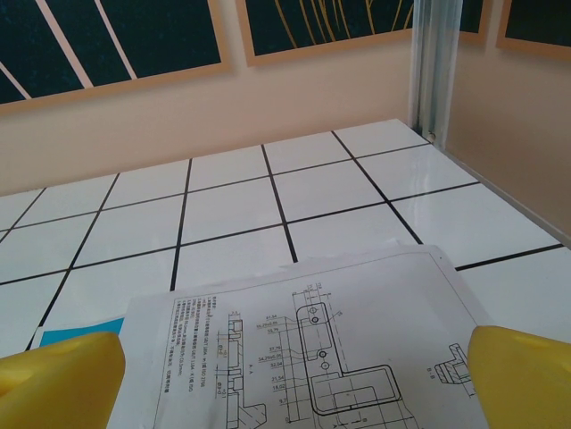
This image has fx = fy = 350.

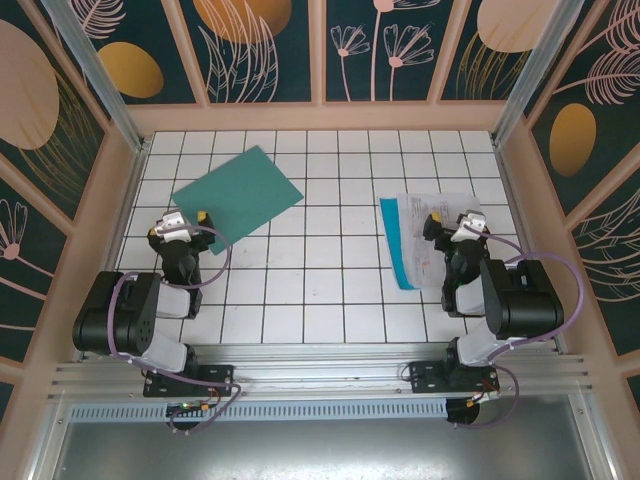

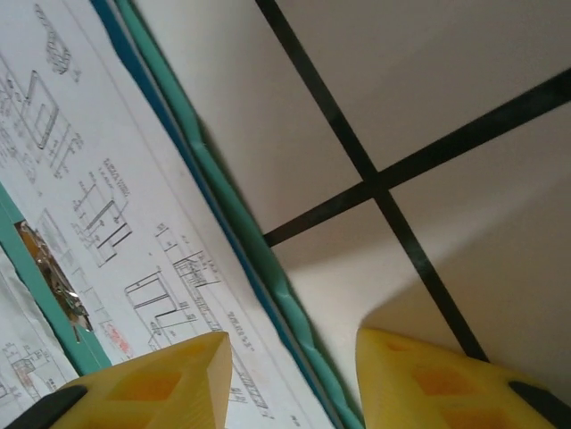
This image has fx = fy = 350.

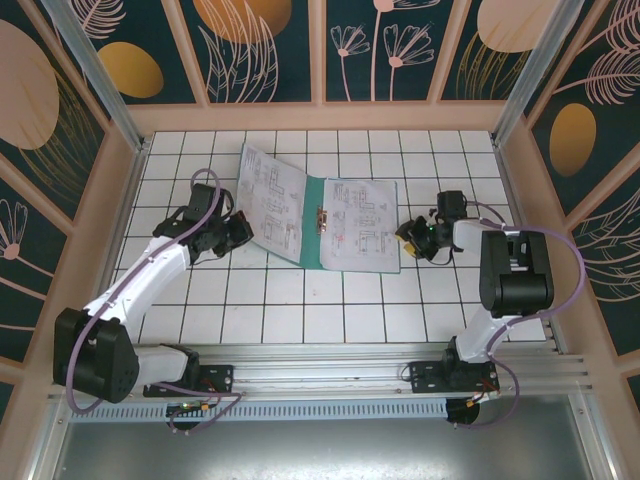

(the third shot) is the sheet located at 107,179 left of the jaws Yep
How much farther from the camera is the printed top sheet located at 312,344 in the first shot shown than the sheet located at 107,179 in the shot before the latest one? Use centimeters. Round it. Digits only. 8
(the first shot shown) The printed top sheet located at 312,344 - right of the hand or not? Yep
